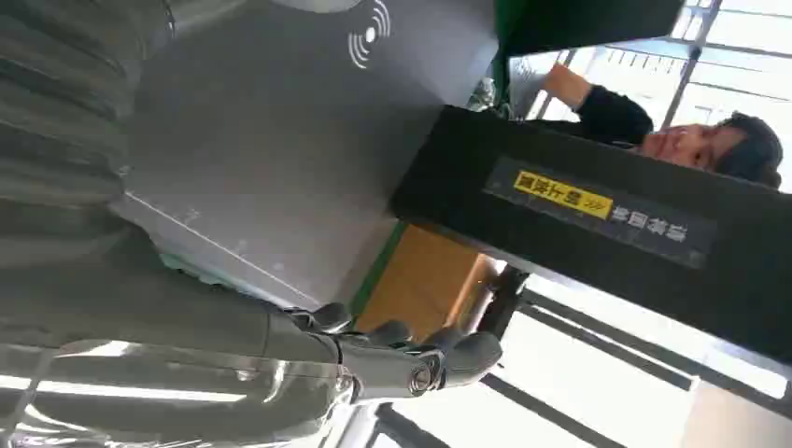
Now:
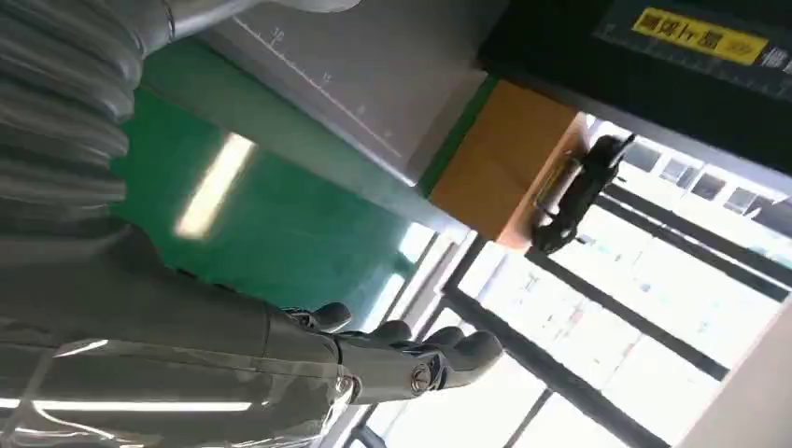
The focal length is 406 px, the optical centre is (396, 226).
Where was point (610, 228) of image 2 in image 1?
[533, 335]
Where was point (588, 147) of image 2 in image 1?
[497, 273]
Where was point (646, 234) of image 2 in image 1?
[566, 336]
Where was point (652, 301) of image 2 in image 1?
[582, 404]
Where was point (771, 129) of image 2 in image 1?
[630, 270]
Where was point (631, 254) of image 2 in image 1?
[555, 356]
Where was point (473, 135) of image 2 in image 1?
[390, 269]
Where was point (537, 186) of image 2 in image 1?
[456, 312]
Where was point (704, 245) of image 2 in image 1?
[617, 343]
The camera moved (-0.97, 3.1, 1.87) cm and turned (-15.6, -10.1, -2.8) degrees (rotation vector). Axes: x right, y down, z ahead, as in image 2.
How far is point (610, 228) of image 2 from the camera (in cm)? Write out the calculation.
Match in image 1: (533, 335)
Lens distortion: small
Corrected for the turn = (533, 335) rotated by (15.6, 10.1, 2.8) degrees = (609, 234)
Parallax in y = 234 − 228 = 6 px, too small to triangulate
Estimated depth ≈ 289.8 cm
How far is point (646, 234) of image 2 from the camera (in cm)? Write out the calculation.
Match in image 1: (566, 336)
Lens distortion: small
Corrected for the turn = (566, 336) rotated by (15.6, 10.1, 2.8) degrees = (646, 238)
Parallax in y = 238 − 234 = 4 px, too small to triangulate
Estimated depth ≈ 277.2 cm
